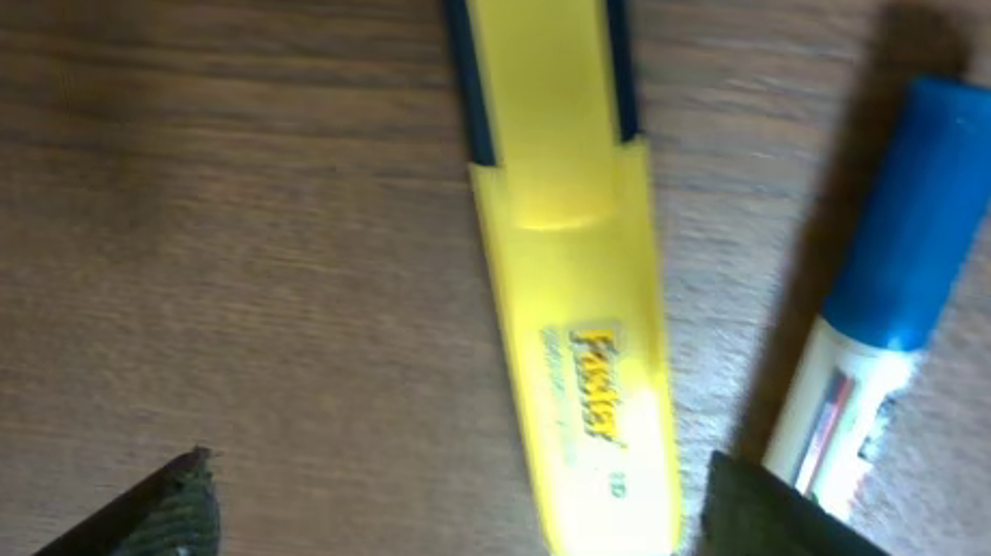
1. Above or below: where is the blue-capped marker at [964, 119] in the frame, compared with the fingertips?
Above.
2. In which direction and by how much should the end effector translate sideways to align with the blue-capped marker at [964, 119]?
6.6 cm to the right.
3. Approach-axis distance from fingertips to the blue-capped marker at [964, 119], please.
1.8 cm.
